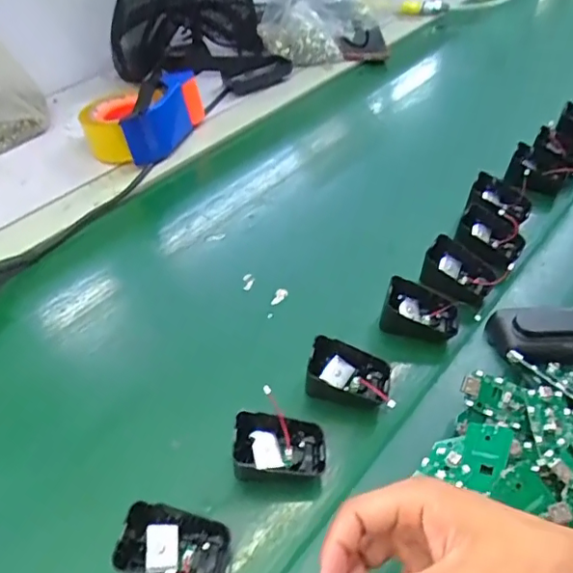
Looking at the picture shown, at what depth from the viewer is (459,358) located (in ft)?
1.549

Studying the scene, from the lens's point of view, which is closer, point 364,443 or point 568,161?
point 364,443

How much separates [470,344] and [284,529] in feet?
0.758

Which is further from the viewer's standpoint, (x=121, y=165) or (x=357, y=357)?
(x=121, y=165)

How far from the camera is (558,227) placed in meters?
0.616

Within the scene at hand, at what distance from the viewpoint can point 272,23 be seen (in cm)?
87.6

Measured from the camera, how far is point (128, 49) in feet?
2.583

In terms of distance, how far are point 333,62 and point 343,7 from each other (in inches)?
3.20

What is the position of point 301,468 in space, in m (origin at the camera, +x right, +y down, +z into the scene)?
(0.011, 0.134, 0.398)

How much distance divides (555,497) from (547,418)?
57 millimetres

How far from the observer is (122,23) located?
0.747 meters

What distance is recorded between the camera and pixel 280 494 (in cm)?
40.5

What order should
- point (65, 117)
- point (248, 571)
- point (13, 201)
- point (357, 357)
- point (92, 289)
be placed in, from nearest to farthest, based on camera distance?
point (248, 571), point (357, 357), point (92, 289), point (13, 201), point (65, 117)

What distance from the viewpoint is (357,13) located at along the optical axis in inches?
33.38

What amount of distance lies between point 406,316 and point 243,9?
0.629 meters

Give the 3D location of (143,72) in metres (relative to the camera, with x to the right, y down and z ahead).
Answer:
(-0.220, -0.329, 0.830)

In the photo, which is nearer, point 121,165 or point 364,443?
point 364,443

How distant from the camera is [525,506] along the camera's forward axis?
0.360 meters

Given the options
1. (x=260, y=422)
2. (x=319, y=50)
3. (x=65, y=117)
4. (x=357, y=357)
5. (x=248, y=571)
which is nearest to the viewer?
(x=248, y=571)

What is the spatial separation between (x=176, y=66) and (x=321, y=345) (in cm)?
58.6

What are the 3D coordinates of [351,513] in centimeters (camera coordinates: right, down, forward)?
(3.3, 11.6, 27.5)

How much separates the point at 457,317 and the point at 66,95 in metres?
0.653

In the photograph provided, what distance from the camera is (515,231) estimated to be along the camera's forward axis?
0.570 meters
